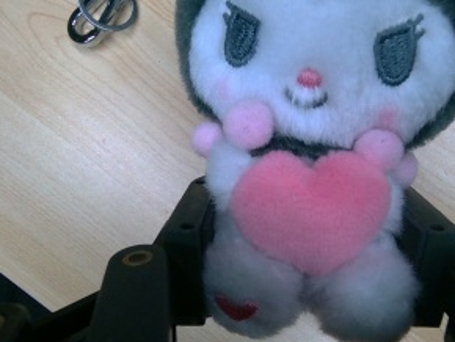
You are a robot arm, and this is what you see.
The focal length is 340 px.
Prompt: Set the gripper width for the small pink heart at (308, 209): how wide is it in metres?
Response: 0.030m.

Prompt: What's the camera depth reading for the plush toy at (303, 176) in metres?
Response: 0.071m.

